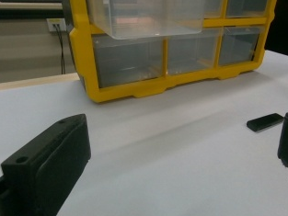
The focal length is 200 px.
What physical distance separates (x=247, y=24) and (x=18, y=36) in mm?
1253

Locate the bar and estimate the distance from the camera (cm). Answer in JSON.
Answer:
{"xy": [266, 122], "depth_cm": 26.8}

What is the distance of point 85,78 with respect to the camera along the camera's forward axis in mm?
296

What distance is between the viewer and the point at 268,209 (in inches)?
6.56

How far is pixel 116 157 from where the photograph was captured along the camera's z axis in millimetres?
228

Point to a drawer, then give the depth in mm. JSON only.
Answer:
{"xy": [147, 16], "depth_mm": 210}

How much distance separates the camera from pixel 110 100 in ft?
1.112

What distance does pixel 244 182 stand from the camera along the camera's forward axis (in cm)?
19.2

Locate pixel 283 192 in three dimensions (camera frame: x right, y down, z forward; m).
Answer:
(0.136, 0.083, 0.180)

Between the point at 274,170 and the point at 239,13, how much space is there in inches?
11.92

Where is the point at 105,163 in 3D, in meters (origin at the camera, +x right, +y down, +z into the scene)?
(-0.041, 0.060, 0.222)

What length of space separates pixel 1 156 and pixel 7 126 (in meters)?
0.062

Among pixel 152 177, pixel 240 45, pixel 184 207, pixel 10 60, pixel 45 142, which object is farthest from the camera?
pixel 10 60

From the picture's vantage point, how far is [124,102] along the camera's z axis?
0.333 meters

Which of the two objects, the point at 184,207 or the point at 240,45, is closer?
the point at 184,207

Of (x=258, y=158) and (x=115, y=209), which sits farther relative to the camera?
(x=258, y=158)

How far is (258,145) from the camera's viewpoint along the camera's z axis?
237 mm

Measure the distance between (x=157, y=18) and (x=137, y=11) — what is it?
0.024 m

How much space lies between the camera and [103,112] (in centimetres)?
30.9
